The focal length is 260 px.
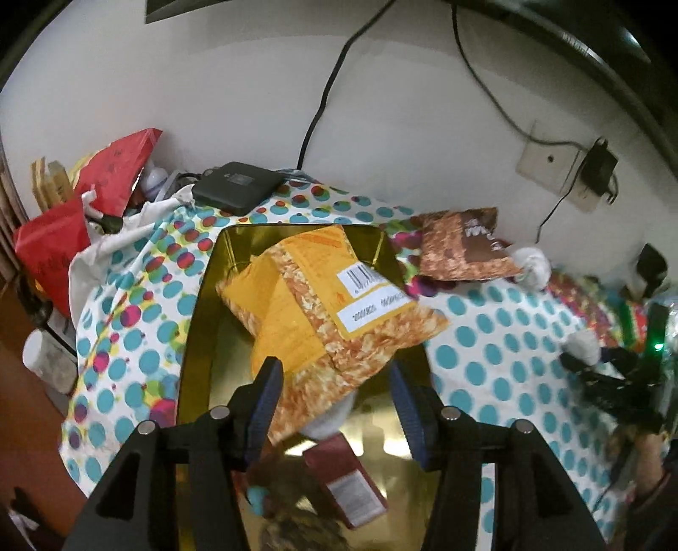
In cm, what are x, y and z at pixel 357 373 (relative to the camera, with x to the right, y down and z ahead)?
(1.2, 4.4, 13.8)

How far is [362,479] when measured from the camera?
4.89 inches

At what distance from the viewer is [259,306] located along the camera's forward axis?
16.9cm

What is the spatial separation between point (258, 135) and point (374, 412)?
0.398m

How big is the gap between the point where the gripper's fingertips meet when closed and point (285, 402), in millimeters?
38

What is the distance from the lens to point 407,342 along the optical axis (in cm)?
14.7

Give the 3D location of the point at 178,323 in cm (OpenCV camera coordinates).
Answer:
(-14.9, 3.0, 21.4)

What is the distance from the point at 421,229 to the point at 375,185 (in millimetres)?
97

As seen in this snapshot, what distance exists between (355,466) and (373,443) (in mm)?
40

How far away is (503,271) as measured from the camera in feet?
0.782

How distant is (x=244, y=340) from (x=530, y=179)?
0.418 meters

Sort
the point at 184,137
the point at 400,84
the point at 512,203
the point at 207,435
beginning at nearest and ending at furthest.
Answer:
the point at 207,435, the point at 400,84, the point at 512,203, the point at 184,137

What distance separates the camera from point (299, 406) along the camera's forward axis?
13.3 cm

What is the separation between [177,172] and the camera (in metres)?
0.394

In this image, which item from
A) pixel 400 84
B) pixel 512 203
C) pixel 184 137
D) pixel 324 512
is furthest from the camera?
pixel 184 137

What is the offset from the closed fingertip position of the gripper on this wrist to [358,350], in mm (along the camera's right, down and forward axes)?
(13, -2, 11)

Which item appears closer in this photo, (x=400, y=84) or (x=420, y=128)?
(x=400, y=84)

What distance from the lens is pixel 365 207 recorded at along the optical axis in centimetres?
35.5

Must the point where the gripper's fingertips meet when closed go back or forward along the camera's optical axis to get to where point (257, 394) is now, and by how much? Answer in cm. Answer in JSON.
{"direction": "back", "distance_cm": 4.5}

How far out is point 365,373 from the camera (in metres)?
0.139

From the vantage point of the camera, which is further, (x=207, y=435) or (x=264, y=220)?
(x=264, y=220)

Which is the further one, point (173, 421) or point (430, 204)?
point (430, 204)

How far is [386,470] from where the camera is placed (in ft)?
0.501

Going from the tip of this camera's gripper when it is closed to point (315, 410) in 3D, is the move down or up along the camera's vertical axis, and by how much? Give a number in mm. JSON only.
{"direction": "down", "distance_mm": 30}

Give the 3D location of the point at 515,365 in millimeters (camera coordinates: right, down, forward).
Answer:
(190, 76, 217)

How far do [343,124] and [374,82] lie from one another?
0.253ft

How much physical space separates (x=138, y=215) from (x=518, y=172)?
53.8 cm
